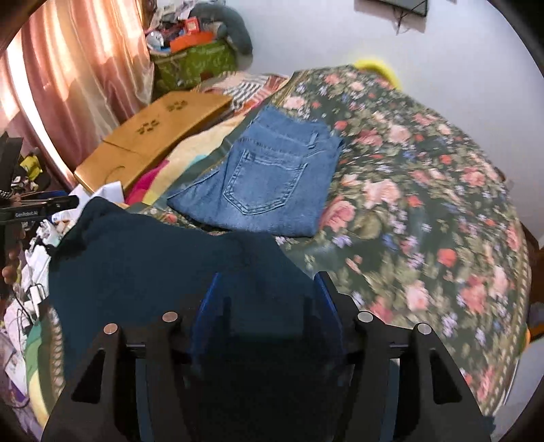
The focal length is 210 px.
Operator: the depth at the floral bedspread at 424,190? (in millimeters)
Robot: 230 millimeters
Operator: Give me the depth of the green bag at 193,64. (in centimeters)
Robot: 95.5 centimeters
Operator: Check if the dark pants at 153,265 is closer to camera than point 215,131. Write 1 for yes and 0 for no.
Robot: 1
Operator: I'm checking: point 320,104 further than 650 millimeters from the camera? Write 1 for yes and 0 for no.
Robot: 0
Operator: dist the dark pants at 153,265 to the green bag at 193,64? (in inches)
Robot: 52.4 inches
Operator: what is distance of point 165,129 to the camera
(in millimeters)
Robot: 498 millimeters
